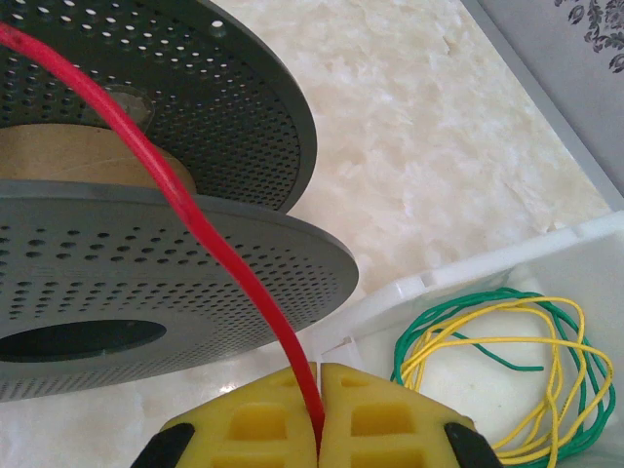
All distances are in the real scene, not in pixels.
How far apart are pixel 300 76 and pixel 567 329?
279mm

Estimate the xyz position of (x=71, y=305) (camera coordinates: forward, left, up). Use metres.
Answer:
(0.093, 0.059, -0.016)

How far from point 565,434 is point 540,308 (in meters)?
0.07

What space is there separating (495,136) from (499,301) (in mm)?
153

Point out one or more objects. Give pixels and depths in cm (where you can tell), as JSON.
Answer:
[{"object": "white tray", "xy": [466, 268], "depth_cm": 18.6}, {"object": "loose green-and-yellow wire coil", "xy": [507, 375]}]

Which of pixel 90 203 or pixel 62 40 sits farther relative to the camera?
pixel 62 40

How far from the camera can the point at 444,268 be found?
18.5 cm

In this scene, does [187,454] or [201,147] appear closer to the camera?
[187,454]

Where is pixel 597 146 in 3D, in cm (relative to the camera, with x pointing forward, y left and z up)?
(34.5, -25.9, 8.3)

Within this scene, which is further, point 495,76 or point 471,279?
point 495,76

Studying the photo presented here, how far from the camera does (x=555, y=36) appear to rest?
0.35 metres

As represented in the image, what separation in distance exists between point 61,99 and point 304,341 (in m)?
0.18

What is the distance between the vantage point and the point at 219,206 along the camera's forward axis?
74 millimetres

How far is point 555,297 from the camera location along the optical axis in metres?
0.24

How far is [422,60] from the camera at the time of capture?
35.4cm

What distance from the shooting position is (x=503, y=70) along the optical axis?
0.36 m

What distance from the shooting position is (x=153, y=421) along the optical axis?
21.4 cm

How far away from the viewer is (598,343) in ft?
0.76
